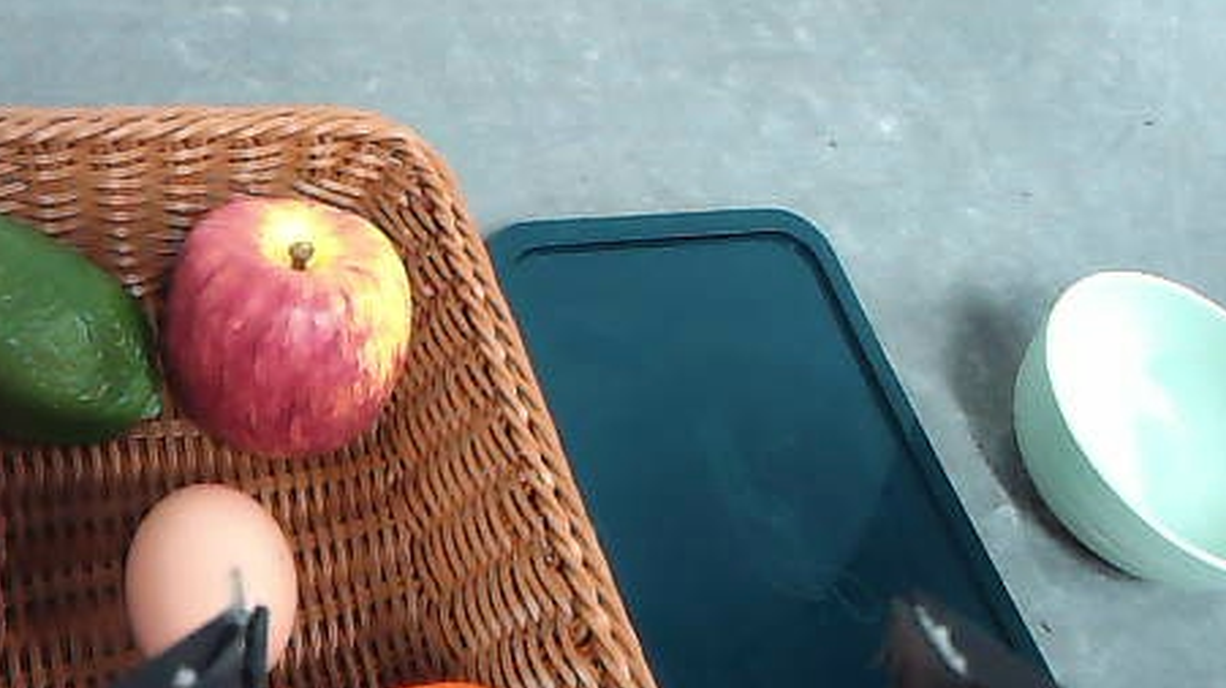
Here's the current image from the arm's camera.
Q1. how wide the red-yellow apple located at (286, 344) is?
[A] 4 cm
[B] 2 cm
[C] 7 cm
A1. C

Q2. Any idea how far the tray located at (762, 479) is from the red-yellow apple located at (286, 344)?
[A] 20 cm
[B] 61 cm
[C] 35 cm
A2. A

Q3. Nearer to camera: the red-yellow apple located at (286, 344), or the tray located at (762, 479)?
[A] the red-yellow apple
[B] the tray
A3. A

